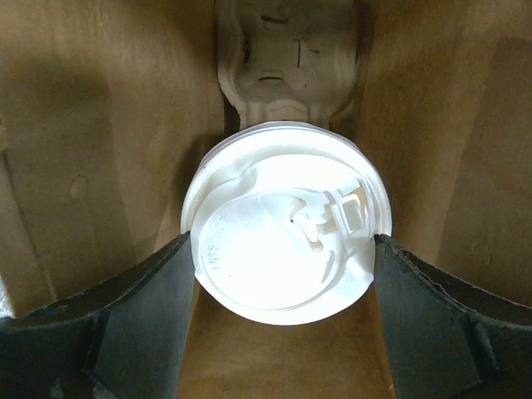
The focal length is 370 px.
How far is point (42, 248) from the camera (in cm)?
9.7
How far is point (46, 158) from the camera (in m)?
0.096
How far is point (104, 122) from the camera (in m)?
0.116
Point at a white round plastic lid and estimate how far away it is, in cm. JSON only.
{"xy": [286, 210], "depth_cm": 13.9}
